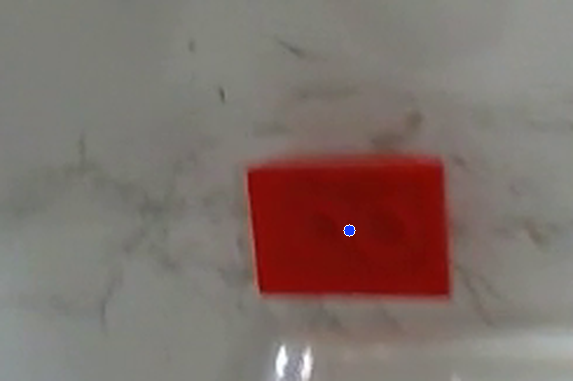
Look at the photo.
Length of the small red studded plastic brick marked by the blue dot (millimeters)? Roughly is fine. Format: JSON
{"estimate_mm": 48}

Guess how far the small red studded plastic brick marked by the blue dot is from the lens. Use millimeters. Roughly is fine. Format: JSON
{"estimate_mm": 213}

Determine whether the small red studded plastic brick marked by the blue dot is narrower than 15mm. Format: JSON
{"estimate": false}

